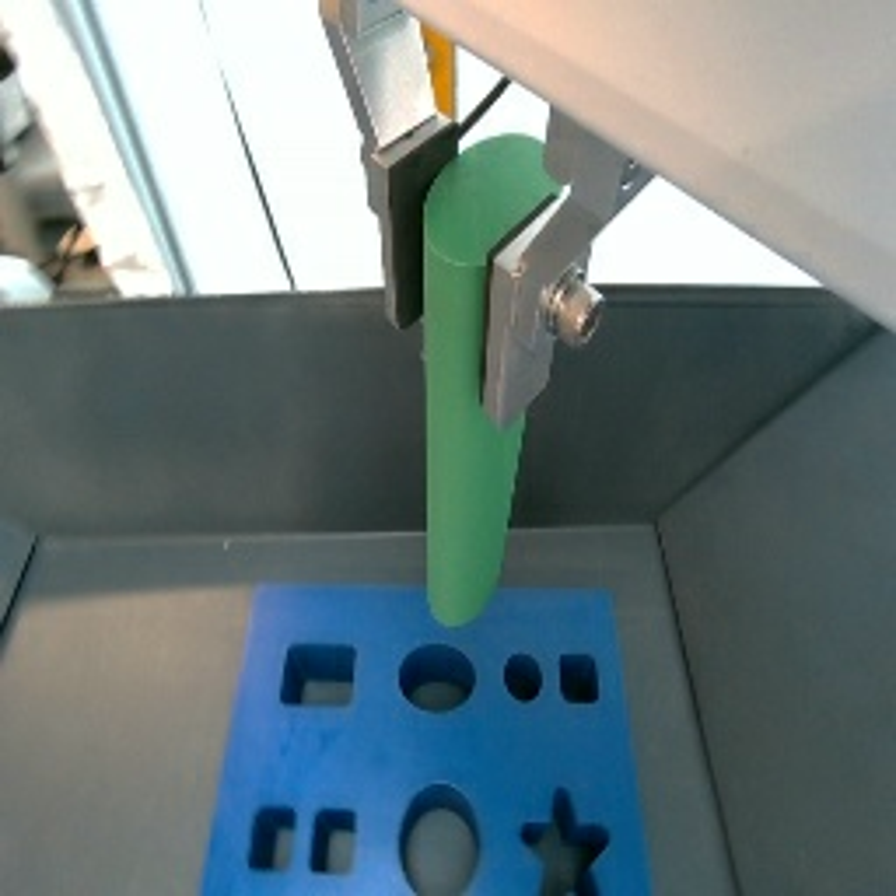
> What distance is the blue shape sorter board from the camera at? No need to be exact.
32 cm.
